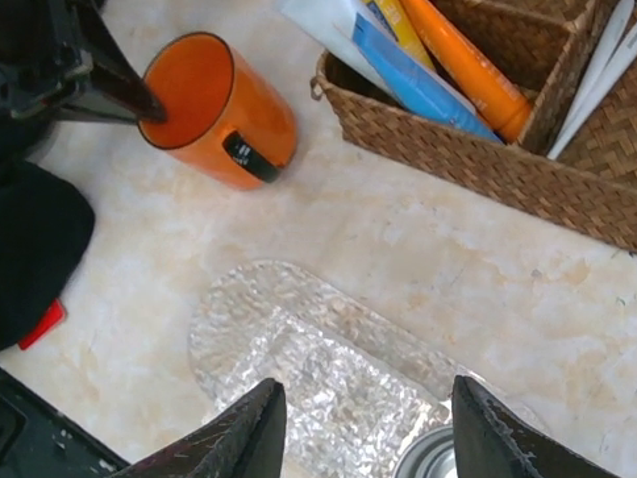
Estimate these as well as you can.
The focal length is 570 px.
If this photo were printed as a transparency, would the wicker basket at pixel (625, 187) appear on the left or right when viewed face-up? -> Right.
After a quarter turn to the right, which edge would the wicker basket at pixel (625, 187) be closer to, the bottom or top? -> Bottom.
